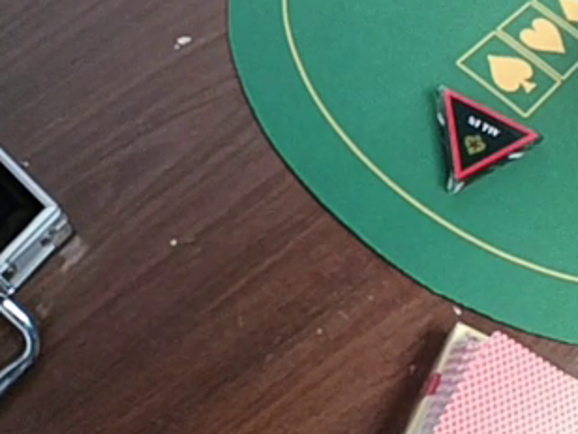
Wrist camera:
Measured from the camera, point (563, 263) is 32 cm away.
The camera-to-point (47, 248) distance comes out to 32 cm.
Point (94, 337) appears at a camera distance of 31 cm.
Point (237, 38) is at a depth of 39 cm.
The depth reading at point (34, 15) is 41 cm.
